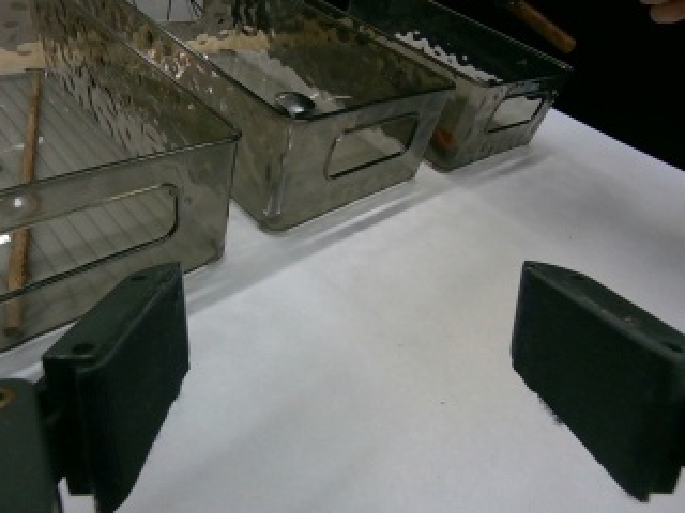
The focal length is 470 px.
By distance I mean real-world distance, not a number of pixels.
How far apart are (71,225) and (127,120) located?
0.08 metres

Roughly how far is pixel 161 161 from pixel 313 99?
27.0 cm

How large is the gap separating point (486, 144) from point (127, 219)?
29.9cm

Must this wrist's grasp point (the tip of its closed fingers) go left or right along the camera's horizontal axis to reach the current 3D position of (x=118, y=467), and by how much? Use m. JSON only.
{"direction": "left", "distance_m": 0.036}

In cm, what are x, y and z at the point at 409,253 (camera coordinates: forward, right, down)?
(30.1, 4.3, -0.2)

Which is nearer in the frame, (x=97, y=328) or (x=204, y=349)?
(x=97, y=328)

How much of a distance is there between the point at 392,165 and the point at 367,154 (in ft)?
0.07

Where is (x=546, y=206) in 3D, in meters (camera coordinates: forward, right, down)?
(0.391, 0.167, -0.041)

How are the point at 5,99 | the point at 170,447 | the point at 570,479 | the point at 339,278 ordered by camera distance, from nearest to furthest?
the point at 170,447
the point at 570,479
the point at 339,278
the point at 5,99

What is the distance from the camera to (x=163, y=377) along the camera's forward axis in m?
0.09

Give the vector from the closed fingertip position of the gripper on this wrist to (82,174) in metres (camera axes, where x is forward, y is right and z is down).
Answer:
(0.046, -0.096, -0.037)

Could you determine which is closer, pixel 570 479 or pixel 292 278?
pixel 570 479

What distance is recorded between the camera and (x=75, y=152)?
0.29 metres

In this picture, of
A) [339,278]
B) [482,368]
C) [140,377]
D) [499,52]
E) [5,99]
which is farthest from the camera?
[499,52]

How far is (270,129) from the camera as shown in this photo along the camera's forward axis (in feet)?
0.78

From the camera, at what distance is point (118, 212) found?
0.842 ft

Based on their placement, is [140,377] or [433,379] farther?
[433,379]

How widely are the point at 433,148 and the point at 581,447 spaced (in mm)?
246

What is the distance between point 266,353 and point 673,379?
0.568 feet

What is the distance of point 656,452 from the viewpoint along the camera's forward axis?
0.07 meters

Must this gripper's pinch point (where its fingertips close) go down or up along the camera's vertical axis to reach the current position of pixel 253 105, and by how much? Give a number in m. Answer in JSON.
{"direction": "up", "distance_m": 0.087}

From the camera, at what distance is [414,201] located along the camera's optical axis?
34.6cm

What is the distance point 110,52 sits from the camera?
26.9 centimetres

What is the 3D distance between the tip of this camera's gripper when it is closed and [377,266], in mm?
171

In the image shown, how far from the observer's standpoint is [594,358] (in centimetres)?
8.1

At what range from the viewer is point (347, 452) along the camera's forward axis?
0.630 ft

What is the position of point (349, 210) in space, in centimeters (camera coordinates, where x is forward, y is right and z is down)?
(31.8, 0.5, -3.1)
